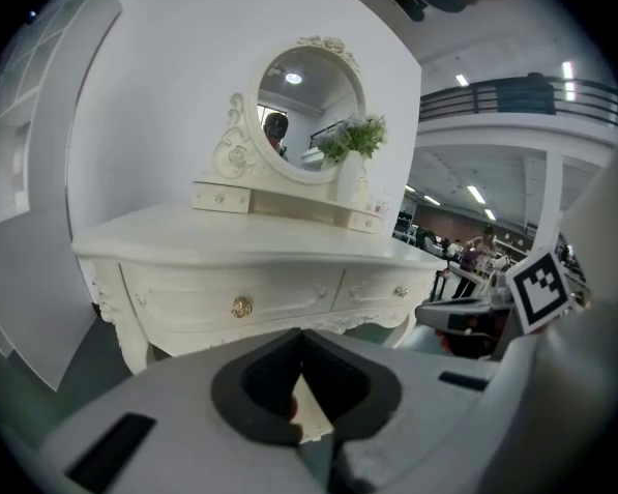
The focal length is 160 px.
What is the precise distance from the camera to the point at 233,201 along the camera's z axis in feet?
1.352

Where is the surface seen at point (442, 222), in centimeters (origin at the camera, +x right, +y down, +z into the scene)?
(427.3, -82.1, 413.5)

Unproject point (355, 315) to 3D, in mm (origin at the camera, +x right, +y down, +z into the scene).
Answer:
(121, 176, 375)

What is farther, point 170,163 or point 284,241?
point 170,163

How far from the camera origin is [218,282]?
7.67 inches

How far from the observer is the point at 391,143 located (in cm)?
67.8

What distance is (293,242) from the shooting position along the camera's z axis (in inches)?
10.66

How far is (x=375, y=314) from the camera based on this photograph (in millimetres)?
403

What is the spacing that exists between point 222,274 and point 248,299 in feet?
0.211

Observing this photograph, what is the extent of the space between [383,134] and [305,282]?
610mm

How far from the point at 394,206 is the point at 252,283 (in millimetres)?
901

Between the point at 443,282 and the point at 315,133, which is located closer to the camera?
the point at 315,133

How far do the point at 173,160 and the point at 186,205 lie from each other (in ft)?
0.587

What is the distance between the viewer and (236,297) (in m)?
0.218

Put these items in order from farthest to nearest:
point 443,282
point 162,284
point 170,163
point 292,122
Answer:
point 443,282 → point 292,122 → point 170,163 → point 162,284

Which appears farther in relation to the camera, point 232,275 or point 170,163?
point 170,163

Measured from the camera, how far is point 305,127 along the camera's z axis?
0.531 m

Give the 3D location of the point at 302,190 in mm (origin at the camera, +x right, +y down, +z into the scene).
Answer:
(-24, -224, 593)

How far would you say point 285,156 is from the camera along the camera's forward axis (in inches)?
21.21

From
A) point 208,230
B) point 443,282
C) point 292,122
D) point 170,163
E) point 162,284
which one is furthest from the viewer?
point 443,282

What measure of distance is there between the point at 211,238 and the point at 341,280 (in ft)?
0.824

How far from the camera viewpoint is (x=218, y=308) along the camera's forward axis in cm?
20.9

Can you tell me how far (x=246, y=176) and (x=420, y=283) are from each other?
674 mm
